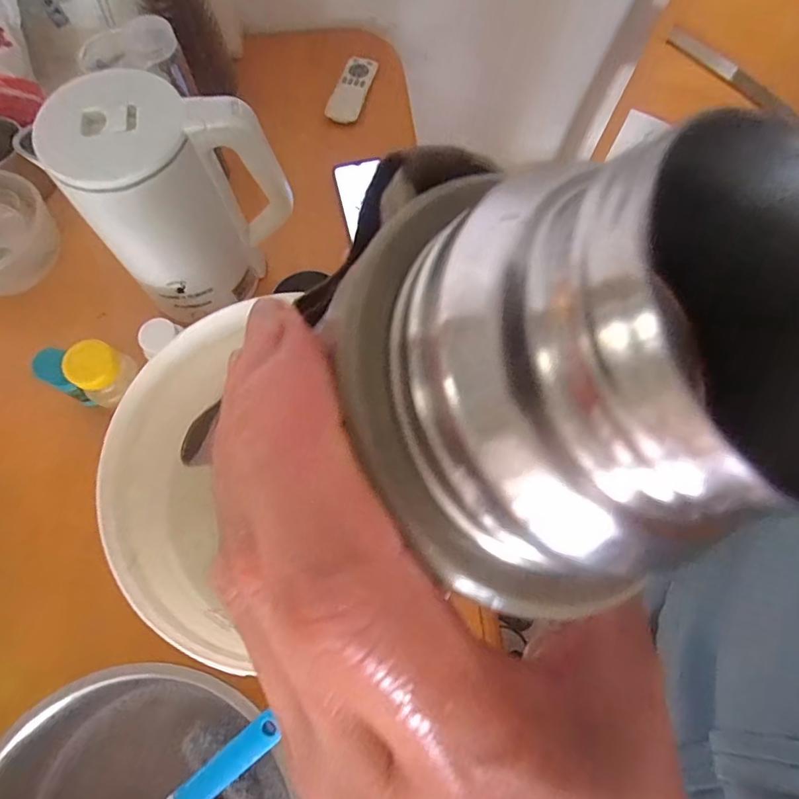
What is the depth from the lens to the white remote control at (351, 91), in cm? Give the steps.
Opposite edges: (364, 57), (337, 124)
Actual size parallel to the image plane ≈ 10.8 cm
Size in the image = √((364 - 337)² + (124 - 57)²) = 72 px
Focal length ≈ 520 px
Distance from the camera = focal length · actual size / size in the image = 520 · 10.8 / 72 = 78.0 cm
